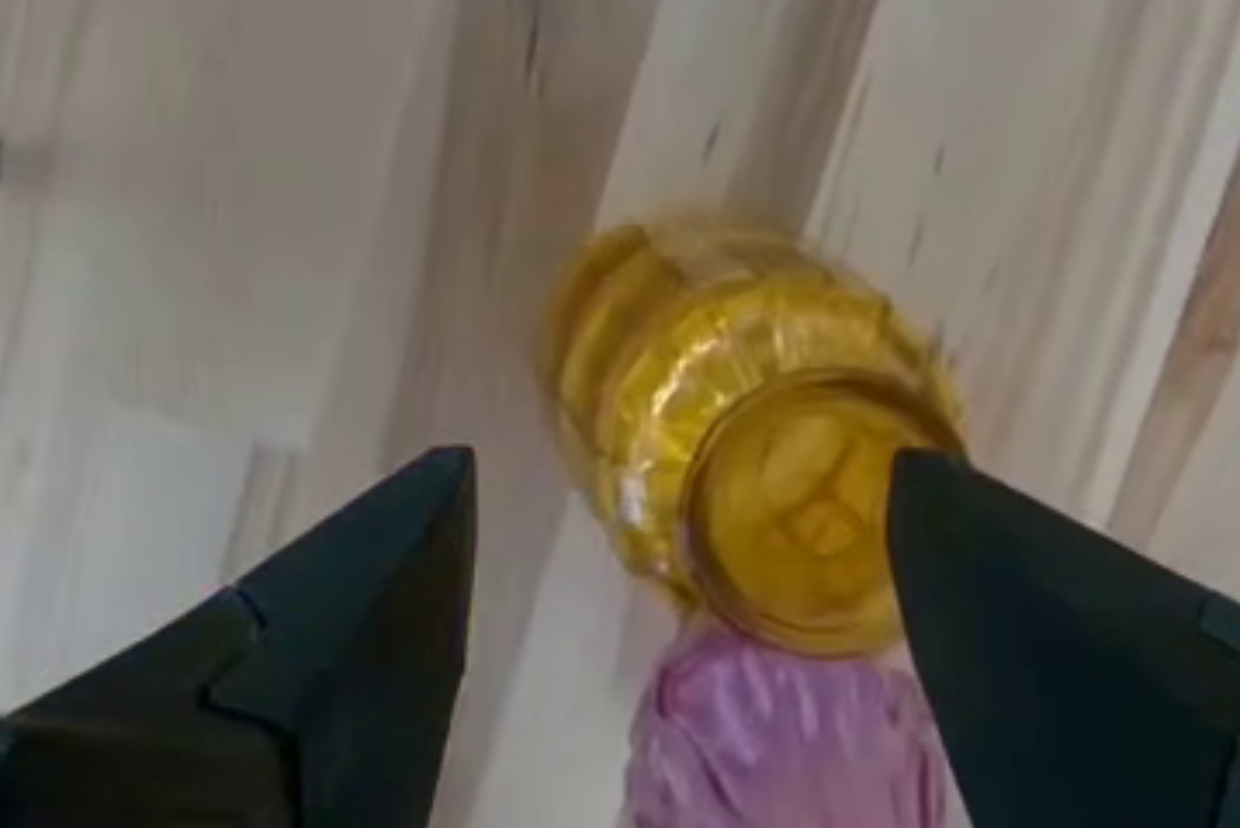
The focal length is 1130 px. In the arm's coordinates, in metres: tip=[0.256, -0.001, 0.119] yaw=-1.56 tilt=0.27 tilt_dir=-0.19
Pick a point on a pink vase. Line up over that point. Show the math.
Pink vase: pixel (784, 767)
Where the gripper would land: (659, 426)
Error right in the picture ≈ 0.026 m
Error up in the picture ≈ -0.066 m
Picture right, in the arm's axes = (cos(yaw), sin(yaw)) = (cos(-1.56), sin(-1.56)) = (0.011, -1.000)
Picture up, in the arm's axes = (-sin(yaw), cos(yaw)) = (1.000, 0.011)
Move = error right × picture right + error up × picture up = 0.026 × (0.011, -1.000) + (-0.066) × (1.000, 0.011) = (-0.066, -0.027) m
Goal = tip + move = (0.256, -0.001) + (-0.066, -0.027) = (0.190, -0.028) m
Length of the move = √((-0.066)² + (-0.027)²) = 0.071 m
Lined up to begin with (within 0.02 m)? 0.071 ≥ 0.02, so no
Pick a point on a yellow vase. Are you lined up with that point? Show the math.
Yellow vase: pixel (746, 382)
Where the gripper would land: (659, 426)
Error right in the picture ≈ 0.011 m
Error up in the picture ≈ 0.007 m
Picture right, in the arm's axes = (cos(yaw), sin(yaw)) = (cos(-1.56), sin(-1.56)) = (0.011, -1.000)
Picture up, in the arm's axes = (-sin(yaw), cos(yaw)) = (1.000, 0.011)
Move = error right × picture right + error up × picture up = 0.011 × (0.011, -1.000) + 0.007 × (1.000, 0.011) = (0.007, -0.011) m
Goal = tip + move = (0.256, -0.001) + (0.007, -0.011) = (0.263, -0.012) m
Length of the move = √(0.007² + (-0.011)²) = 0.013 m
Lined up (within 0.02 m)? 0.013 < 0.02, so yes
